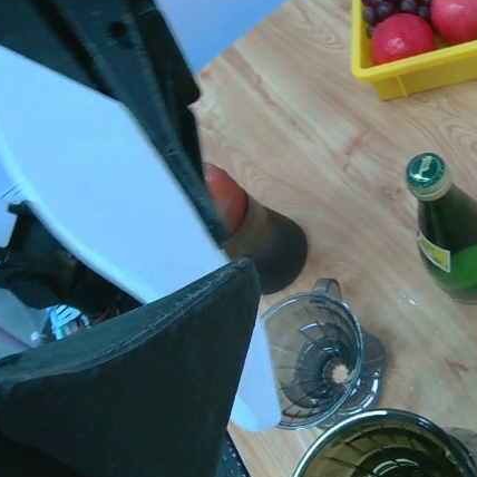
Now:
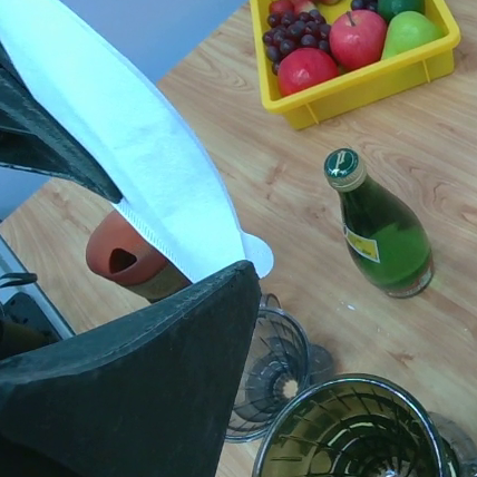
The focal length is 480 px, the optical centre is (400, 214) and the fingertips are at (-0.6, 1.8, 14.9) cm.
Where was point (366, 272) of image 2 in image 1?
[433, 274]
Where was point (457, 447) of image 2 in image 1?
out of view
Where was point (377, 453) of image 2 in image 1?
out of view
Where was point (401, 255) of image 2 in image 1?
[473, 267]
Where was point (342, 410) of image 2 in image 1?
[385, 440]
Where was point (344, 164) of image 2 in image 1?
[429, 172]
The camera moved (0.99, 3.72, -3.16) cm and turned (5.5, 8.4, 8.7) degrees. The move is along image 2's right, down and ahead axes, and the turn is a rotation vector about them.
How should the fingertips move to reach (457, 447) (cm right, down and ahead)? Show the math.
Same point in image 1: out of view, so can't triangulate
Depth by eye: about 35.0 cm
Right of the camera = (x - centre x) * depth / focal length = (457 - 400) * 35.0 / 480 = 4.2 cm
Down from the camera = (y - centre y) * depth / focal length = (447 - 214) * 35.0 / 480 = 17.0 cm
From the fingertips = (right, down, depth) - fingertips = (4.2, 17.0, 35.0) - (-0.6, 1.8, 14.9) = (4.8, 15.2, 20.1) cm
Between the fingers? no
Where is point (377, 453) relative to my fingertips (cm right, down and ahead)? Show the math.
Same point in image 1: out of view, so can't triangulate
Depth by eye: about 30.5 cm
Right of the camera = (x - centre x) * depth / focal length = (377 - 400) * 30.5 / 480 = -1.5 cm
Down from the camera = (y - centre y) * depth / focal length = (453 - 214) * 30.5 / 480 = 15.2 cm
From the fingertips = (right, down, depth) - fingertips = (-1.5, 15.2, 30.5) - (-0.6, 1.8, 14.9) = (-0.9, 13.4, 15.6) cm
Between the fingers? no
